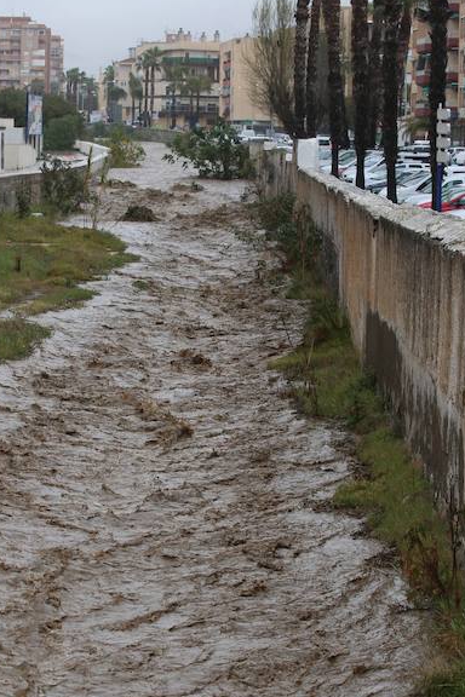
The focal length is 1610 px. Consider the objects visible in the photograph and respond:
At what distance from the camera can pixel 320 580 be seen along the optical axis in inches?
446

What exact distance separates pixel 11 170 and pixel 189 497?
218 feet

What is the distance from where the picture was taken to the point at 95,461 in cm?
1541

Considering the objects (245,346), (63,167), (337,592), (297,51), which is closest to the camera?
(337,592)

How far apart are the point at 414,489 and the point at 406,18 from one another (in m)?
51.4

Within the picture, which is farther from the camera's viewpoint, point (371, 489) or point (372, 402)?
point (372, 402)

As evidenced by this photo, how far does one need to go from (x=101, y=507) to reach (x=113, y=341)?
9.91 meters

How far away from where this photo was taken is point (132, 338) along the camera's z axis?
78.7 ft

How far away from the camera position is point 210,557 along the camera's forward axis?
1211cm

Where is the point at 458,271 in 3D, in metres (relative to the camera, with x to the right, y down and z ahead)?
(1.50, -0.51, 10.75)

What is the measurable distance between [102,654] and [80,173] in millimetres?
43539

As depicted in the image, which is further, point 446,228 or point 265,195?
point 265,195

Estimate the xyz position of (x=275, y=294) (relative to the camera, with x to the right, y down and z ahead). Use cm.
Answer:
(77, -97, 2914)

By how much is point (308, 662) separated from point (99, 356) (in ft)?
41.3

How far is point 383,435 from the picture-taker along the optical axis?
49.2ft

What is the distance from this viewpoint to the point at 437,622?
988 centimetres

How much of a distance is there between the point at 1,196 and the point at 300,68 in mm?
28834

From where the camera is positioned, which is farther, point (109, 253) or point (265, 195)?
point (265, 195)

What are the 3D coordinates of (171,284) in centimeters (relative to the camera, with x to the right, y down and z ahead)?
(-120, -125, 3173)

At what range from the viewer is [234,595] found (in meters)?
11.1

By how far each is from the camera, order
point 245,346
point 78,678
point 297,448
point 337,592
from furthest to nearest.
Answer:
point 245,346 → point 297,448 → point 337,592 → point 78,678

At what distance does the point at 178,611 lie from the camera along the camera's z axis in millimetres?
10736

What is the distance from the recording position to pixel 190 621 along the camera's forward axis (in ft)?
34.5
